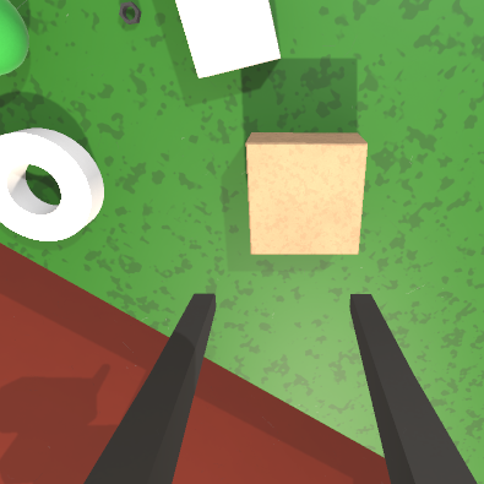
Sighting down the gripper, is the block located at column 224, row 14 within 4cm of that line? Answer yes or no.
No
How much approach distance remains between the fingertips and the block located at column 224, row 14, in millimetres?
122mm
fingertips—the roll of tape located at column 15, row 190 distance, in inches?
8.5in
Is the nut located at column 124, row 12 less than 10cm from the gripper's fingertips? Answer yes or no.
No
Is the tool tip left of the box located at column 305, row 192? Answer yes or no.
Yes
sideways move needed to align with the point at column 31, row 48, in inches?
5.7in left
